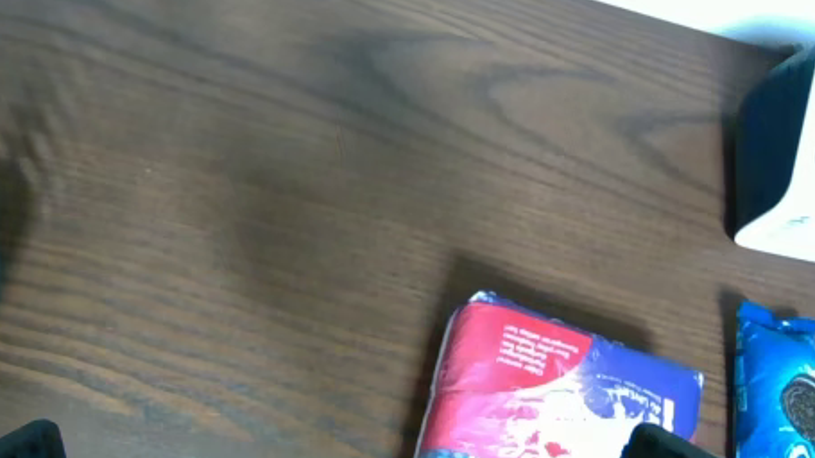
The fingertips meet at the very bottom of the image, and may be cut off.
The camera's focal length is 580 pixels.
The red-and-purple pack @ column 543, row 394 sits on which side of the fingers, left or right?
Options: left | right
right
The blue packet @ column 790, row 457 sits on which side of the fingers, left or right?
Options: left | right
right
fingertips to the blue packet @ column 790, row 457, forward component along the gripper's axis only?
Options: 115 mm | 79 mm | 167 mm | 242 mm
167 mm
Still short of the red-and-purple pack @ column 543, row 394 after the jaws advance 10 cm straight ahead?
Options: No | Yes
Yes
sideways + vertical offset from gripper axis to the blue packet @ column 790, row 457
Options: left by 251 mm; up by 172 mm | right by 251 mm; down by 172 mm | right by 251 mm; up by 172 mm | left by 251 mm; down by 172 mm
right by 251 mm; down by 172 mm
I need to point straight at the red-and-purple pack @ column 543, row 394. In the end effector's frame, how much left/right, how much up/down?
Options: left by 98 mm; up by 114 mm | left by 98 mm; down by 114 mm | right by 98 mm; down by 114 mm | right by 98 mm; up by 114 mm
right by 98 mm; down by 114 mm
